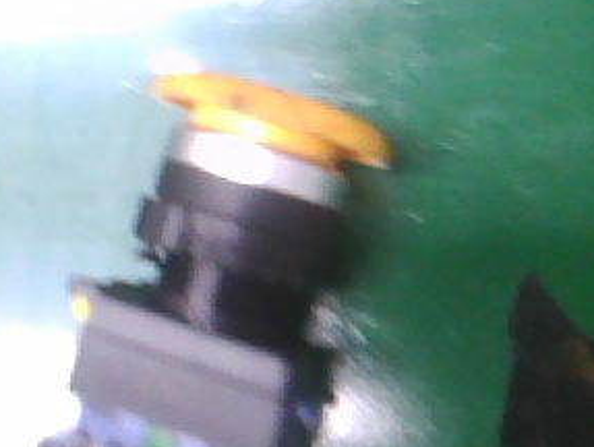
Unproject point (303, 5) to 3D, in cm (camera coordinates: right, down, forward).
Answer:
(0.1, -3.9, 18.2)

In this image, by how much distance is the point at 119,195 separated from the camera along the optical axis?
0.594ft

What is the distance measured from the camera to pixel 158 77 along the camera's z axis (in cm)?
18.3

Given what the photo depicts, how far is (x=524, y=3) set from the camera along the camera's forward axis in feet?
0.588

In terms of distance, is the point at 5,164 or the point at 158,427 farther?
the point at 5,164

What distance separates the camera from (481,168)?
17.6 centimetres

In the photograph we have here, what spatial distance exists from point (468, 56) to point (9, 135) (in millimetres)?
84

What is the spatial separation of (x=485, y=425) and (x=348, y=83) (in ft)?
0.196

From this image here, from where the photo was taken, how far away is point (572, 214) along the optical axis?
17.4 centimetres

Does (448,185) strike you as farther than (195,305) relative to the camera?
Yes

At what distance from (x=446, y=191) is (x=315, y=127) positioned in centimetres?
3.1

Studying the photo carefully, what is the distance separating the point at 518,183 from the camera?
175 mm

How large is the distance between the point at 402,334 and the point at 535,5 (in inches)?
2.37

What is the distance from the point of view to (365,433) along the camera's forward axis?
17.2 centimetres

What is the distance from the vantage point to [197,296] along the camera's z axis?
0.500ft

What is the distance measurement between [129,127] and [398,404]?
66mm

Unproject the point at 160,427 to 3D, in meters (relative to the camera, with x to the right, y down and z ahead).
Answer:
(-0.019, 0.029, 0.146)

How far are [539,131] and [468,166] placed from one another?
0.042 ft

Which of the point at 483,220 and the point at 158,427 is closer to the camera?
the point at 158,427

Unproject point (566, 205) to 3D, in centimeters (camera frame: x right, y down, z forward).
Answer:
(4.3, -0.3, 17.4)

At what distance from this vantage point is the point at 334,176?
0.525ft
